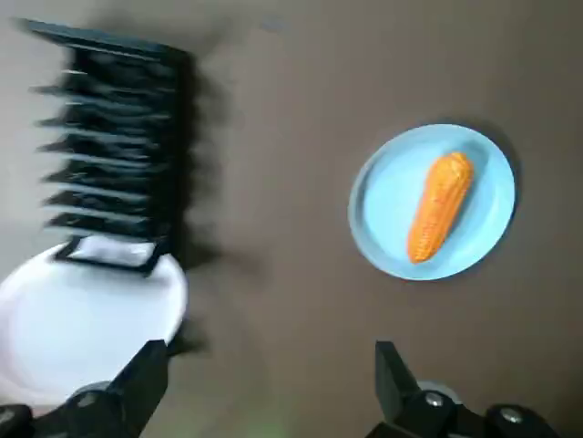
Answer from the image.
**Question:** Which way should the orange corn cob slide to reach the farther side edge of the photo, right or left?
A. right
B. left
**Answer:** B. left

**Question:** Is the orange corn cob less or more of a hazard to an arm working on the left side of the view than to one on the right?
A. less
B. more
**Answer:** A. less

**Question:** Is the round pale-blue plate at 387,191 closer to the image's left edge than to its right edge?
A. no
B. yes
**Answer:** A. no

